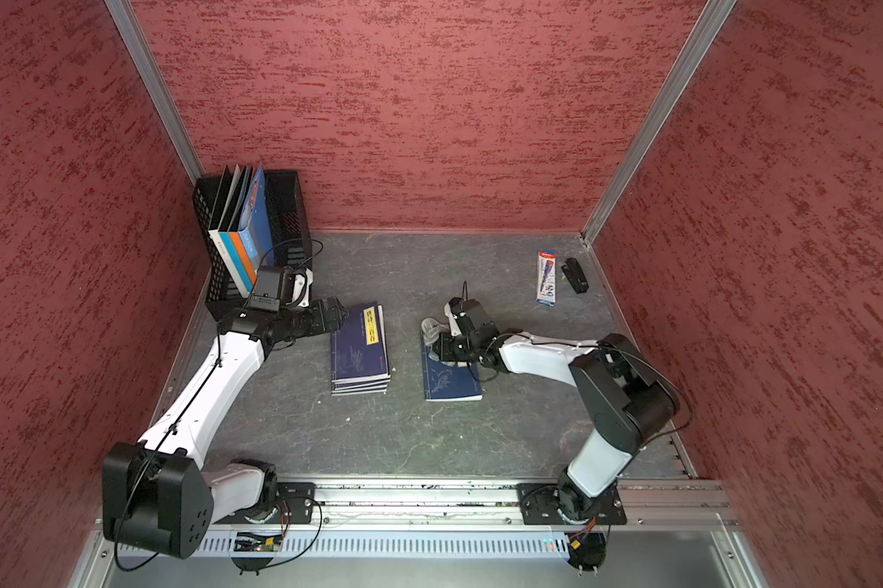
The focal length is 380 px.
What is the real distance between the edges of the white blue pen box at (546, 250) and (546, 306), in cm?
19.2
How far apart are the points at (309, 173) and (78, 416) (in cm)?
74.5
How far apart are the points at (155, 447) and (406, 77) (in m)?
0.836
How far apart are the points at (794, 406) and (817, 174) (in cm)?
38.0
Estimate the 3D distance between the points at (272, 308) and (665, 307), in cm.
92.1
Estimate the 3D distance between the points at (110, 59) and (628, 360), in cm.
107.1
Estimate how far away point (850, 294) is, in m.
0.564
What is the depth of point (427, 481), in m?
0.792
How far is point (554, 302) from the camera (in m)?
1.053
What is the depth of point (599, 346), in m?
0.538
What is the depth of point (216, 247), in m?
0.837
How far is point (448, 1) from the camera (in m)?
0.764
